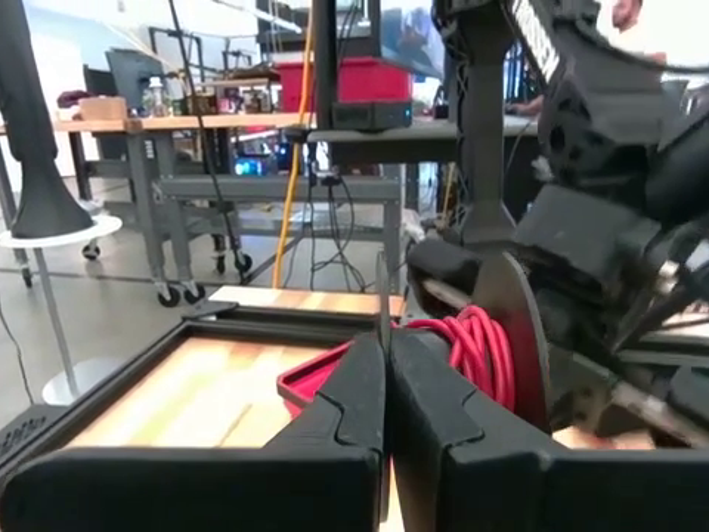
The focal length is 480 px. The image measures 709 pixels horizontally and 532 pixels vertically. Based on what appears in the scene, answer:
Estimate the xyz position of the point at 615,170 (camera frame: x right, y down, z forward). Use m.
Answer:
(0.144, -0.053, 0.268)

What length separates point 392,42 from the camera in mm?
835

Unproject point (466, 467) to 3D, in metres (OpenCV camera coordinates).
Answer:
(0.013, 0.024, 0.056)

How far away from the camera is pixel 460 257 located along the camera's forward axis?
0.938 feet

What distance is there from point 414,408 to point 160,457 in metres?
0.048

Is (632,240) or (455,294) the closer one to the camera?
(632,240)

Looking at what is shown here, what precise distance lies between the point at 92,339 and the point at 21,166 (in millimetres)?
943

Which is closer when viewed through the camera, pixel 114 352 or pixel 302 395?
pixel 302 395

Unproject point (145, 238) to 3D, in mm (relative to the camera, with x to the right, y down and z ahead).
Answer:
(-1113, -145, 2509)

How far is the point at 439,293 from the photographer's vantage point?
0.970 feet

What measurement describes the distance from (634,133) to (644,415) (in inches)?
5.84

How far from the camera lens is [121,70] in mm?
3260

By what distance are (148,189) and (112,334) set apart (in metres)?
0.752

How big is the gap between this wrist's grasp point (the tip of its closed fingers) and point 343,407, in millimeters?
43

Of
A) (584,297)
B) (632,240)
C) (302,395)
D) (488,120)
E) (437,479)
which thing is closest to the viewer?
(437,479)

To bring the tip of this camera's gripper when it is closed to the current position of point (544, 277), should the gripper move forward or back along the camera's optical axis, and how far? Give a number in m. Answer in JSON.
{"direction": "forward", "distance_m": 0.128}

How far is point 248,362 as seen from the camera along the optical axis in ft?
1.883

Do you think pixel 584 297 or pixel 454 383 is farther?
pixel 584 297

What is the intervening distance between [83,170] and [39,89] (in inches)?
64.09

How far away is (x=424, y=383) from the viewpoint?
0.077 metres

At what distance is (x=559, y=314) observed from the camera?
0.234m

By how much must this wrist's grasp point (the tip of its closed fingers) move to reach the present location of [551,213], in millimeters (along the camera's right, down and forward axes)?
(85, -45, 115)

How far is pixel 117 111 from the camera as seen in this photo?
7.540 feet

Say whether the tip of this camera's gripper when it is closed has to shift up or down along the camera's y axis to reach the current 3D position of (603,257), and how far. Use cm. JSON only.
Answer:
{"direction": "up", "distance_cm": 2.4}

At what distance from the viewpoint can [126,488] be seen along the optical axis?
0.033 metres

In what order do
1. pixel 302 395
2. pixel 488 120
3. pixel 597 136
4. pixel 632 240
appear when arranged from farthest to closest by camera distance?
pixel 488 120
pixel 302 395
pixel 597 136
pixel 632 240

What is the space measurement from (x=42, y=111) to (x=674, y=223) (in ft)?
6.056
